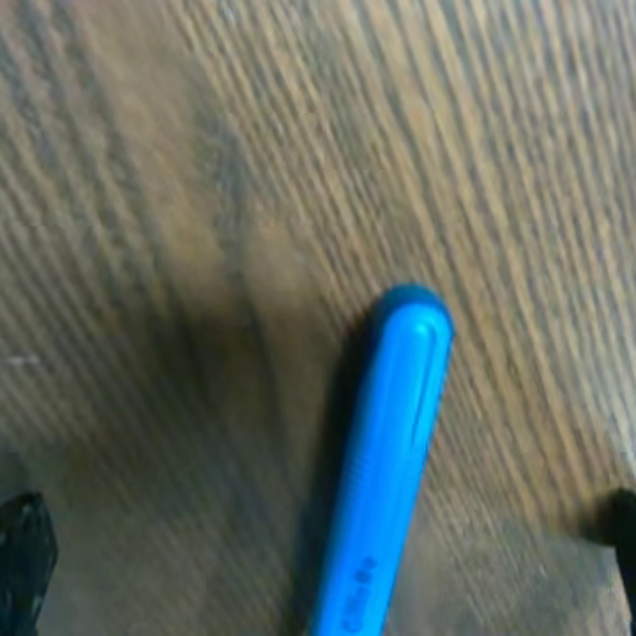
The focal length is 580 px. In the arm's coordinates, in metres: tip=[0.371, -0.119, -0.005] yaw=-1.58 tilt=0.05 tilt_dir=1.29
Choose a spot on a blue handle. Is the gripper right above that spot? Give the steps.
Blue handle: pixel (384, 442)
Spot straight below the gripper: (320, 526)
Error right in the picture ~ 0.009 m
Error up in the picture ~ 0.021 m
Picture right, in the arm's axes = (cos(yaw), sin(yaw)) = (cos(-1.58), sin(-1.58)) = (-0.009, -1.000)
Picture up, in the arm's axes = (-sin(yaw), cos(yaw)) = (1.000, -0.009)
Move = error right * picture right + error up * picture up = 0.009 * (-0.009, -1.000) + 0.021 * (1.000, -0.009) = (0.021, -0.009) m
Target = tip + move = (0.371, -0.119) + (0.021, -0.009) = (0.392, -0.128) m
Length of the move = sqrt(0.021**2 + (-0.009)**2) = 0.023 m
Lined up (within 0.02 m)? 0.023 >= 0.02, so no
